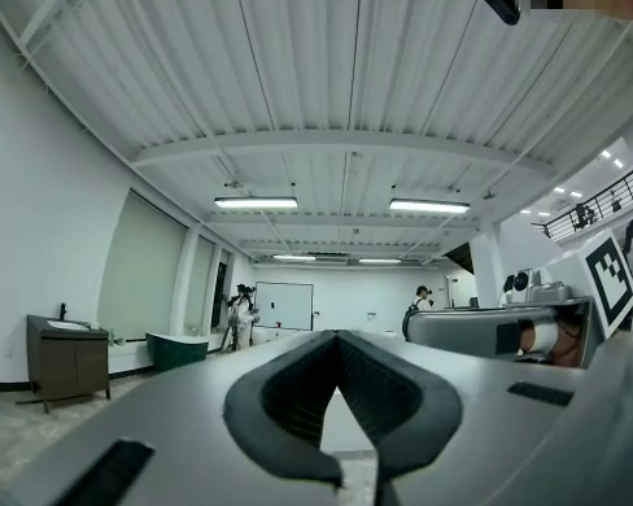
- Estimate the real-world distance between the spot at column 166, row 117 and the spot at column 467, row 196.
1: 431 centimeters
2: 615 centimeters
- 1: 431 centimeters
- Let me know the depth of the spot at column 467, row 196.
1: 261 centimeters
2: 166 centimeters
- 1: 261 centimeters
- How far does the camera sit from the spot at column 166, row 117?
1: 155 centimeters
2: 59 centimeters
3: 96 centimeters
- 1: 155 centimeters
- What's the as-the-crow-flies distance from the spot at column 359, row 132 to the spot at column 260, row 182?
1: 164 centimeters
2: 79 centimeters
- 1: 164 centimeters
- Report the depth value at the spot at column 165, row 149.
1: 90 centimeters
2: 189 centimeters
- 2: 189 centimeters
